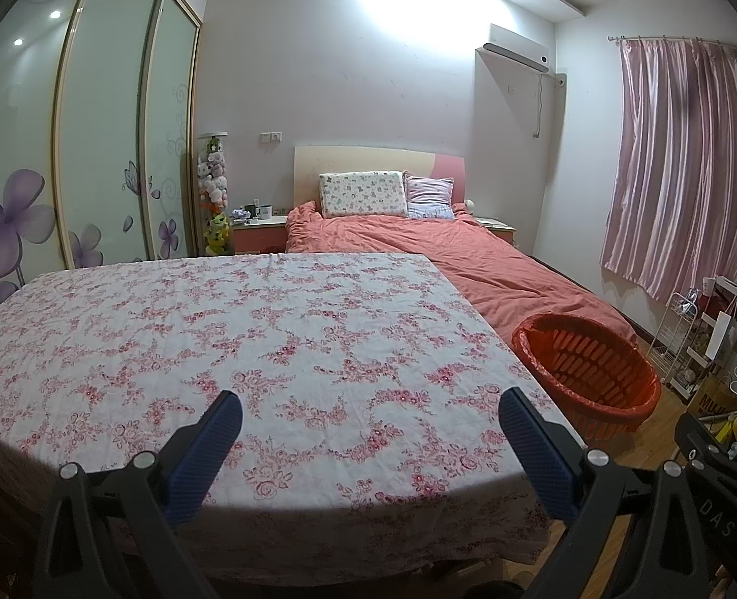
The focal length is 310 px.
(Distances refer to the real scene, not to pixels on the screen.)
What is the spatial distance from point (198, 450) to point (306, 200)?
249.0 centimetres

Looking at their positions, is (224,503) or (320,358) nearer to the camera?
(224,503)

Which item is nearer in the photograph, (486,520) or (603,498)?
(603,498)

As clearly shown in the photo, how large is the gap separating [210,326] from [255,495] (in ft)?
0.887

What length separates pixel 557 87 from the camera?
2346 millimetres

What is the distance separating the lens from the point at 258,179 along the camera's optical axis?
2.317m

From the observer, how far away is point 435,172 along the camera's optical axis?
2514mm

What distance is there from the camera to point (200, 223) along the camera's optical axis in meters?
2.257

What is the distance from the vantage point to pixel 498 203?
285.3cm

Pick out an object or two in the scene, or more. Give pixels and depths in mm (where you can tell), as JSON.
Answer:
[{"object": "wardrobe", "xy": [94, 128]}, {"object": "pink floral cloth", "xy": [211, 342], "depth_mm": 364}]

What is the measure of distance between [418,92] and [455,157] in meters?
0.683

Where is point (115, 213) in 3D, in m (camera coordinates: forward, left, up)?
(1.138, 1.267, 0.439)

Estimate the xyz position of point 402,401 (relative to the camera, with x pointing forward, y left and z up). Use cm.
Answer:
(30.0, -3.4, -10.2)

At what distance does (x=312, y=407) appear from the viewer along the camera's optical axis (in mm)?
285

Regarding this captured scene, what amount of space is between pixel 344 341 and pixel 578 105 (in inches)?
136.23

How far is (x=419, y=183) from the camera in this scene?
2.464 meters

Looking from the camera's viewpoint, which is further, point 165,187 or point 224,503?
point 165,187

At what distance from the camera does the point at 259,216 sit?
2.297 metres
